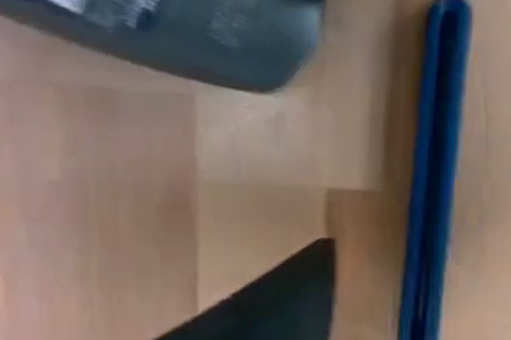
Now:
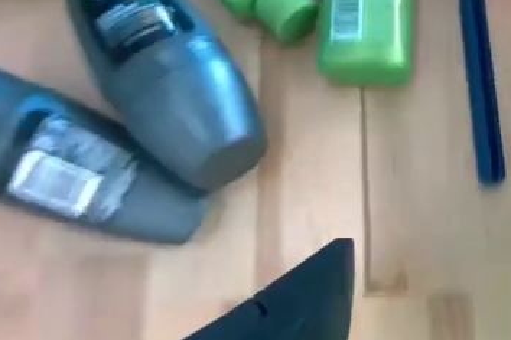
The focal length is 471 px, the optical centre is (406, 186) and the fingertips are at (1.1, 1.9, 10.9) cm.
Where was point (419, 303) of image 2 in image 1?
out of view
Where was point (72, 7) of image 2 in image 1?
out of view
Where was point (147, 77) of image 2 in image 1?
out of view
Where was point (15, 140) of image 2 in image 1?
out of view
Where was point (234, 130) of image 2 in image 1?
out of view
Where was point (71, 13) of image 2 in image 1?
out of view
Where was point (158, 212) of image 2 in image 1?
[228, 18]
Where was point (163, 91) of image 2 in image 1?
out of view
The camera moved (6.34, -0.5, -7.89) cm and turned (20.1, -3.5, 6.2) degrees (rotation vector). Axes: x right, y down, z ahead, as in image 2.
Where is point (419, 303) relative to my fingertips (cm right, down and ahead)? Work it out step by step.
Match in image 1: out of view, so can't triangulate
Estimated depth ~ 19.1 cm
Right of the camera = (x - centre x) * depth / focal length = (419 - 406) * 19.1 / 471 = 0.5 cm
Down from the camera = (y - centre y) * depth / focal length = (303 - 186) * 19.1 / 471 = 4.7 cm
From the fingertips = (right, down, depth) - fingertips = (0.5, 4.7, 19.1) - (1.1, 1.9, 10.9) = (-0.6, 2.8, 8.2) cm
Is that point where the fingertips would close? no
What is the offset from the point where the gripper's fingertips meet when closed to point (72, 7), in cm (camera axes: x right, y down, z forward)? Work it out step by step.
Match in image 1: out of view, so can't triangulate
Estimated depth ~ 17.2 cm
Right of the camera ~ -12.4 cm
Down from the camera ~ -6.6 cm
From the fingertips = (right, down, depth) - fingertips = (-12.4, -6.6, 17.2) - (1.1, 1.9, 10.9) = (-13.5, -8.5, 6.3) cm
Is that point where the fingertips would close? no
